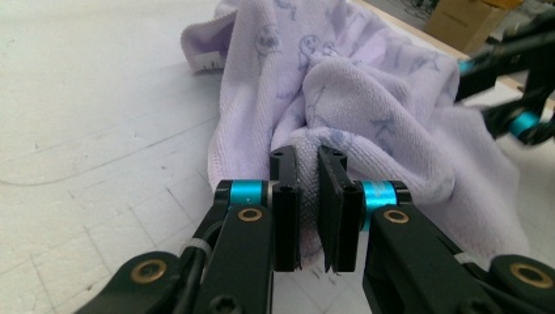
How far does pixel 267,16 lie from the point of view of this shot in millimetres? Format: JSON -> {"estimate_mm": 159}
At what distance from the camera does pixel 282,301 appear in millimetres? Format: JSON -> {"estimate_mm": 124}
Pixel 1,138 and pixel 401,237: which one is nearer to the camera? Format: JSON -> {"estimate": "pixel 401,237"}
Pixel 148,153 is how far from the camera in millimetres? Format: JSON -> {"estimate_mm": 161}
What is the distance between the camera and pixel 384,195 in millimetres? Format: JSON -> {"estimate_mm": 81}
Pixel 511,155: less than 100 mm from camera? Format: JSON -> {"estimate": false}
